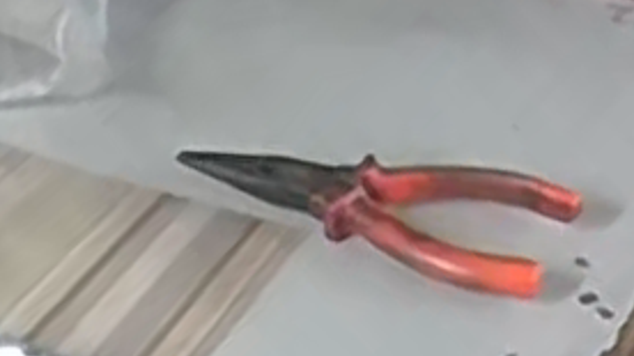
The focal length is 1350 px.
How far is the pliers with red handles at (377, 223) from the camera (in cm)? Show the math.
Opposite edges: (189, 150), (565, 223)
True size ≈ 14.0 cm
Apparent size = √((565 − 189)² + (223 − 150)²) = 383 px
Distance from the camera = focal length × true size ÷ apparent size = 1350 × 14.0 ÷ 383 = 49.3 cm
